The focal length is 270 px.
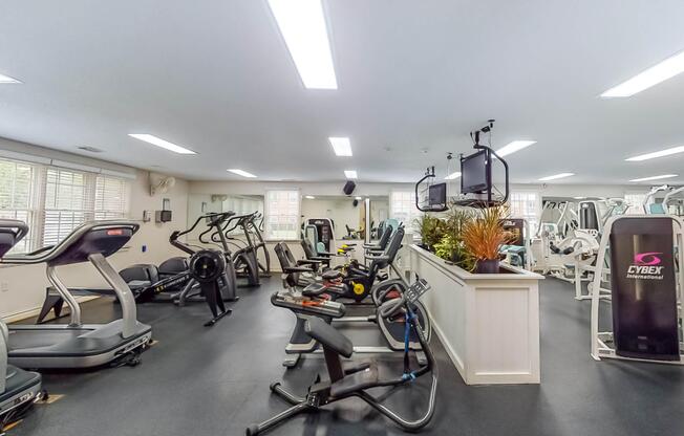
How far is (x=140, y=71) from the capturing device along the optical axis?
2082mm

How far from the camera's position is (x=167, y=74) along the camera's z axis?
213 centimetres

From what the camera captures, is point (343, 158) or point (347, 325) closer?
point (347, 325)

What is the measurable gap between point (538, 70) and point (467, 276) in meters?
1.68

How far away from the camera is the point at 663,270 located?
8.64 ft

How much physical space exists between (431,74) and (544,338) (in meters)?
3.31

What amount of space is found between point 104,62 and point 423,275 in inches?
160

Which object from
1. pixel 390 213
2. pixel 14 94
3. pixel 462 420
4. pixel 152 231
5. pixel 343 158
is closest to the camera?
pixel 462 420

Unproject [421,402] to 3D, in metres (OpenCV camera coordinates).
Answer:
(0.61, 1.42, 2.09)

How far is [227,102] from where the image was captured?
262 centimetres

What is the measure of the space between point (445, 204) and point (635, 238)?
2369 mm

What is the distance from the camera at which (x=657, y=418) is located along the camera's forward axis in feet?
6.33

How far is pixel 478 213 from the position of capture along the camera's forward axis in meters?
2.75

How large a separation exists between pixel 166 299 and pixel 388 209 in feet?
18.6

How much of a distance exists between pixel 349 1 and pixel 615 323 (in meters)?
3.76

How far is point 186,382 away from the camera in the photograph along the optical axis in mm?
2373

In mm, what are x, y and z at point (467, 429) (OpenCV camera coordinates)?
(837, 1411, 1823)

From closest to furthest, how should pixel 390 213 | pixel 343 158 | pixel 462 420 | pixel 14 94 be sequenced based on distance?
1. pixel 462 420
2. pixel 14 94
3. pixel 343 158
4. pixel 390 213

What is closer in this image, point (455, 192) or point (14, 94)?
point (14, 94)

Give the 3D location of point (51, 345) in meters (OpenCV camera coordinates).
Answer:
(-2.82, 1.24, 2.65)

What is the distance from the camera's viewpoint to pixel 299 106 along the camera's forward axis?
269 centimetres

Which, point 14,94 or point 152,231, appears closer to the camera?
point 14,94

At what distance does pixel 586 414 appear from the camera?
1.98 m
